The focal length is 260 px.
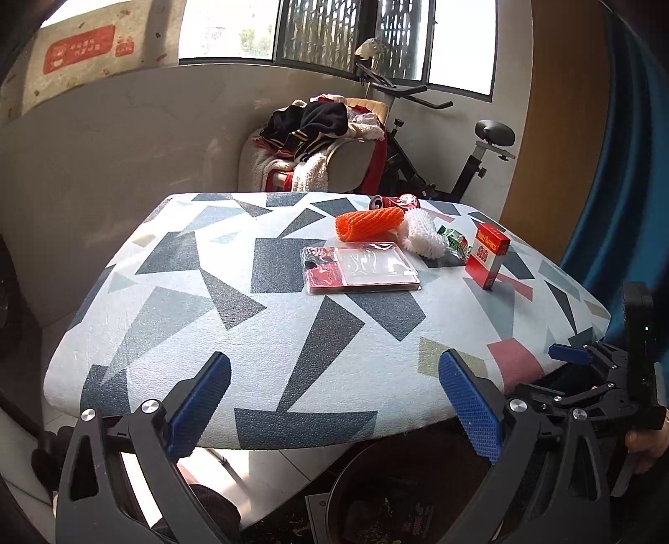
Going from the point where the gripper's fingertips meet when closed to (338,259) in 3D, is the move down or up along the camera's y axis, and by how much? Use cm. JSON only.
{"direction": "up", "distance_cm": 6.3}

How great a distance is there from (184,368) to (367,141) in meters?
1.06

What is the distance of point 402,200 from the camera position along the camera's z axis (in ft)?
1.76

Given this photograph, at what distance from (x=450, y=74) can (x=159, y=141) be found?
172.8 centimetres

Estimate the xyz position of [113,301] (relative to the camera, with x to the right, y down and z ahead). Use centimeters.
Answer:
(-29.9, 3.1, 25.6)

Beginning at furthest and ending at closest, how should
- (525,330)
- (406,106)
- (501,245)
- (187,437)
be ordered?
(406,106) > (501,245) > (525,330) > (187,437)

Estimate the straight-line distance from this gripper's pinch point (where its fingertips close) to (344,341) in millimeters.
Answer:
134

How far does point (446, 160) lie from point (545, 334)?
1348 mm

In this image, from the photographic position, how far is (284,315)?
283mm

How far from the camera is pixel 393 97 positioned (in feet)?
3.72

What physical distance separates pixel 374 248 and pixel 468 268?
0.16 m

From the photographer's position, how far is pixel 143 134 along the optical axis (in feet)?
2.48

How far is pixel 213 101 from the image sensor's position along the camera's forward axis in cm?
90.4

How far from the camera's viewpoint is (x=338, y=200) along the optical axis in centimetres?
61.9

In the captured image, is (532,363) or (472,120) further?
(472,120)

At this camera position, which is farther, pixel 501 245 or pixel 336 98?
pixel 336 98

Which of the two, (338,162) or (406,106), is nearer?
(338,162)

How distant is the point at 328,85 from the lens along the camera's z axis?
127.8 cm

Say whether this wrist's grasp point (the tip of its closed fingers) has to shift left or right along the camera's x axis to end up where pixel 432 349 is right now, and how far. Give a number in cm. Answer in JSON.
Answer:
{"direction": "right", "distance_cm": 10.9}

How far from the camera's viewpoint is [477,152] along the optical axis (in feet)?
3.17

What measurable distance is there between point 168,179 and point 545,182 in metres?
1.52

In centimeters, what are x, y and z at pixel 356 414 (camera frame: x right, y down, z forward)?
(2.0, 11.5, 19.6)

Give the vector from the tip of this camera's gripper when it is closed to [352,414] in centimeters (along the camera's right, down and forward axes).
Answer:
(1.7, 8.0, 6.5)

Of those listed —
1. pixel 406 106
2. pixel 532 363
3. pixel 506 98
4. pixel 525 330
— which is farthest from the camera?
pixel 406 106

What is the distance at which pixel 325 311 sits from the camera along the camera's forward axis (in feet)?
0.97

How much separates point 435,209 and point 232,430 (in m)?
0.67

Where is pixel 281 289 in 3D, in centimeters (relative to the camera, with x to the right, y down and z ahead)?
(-6.5, 1.4, 31.9)
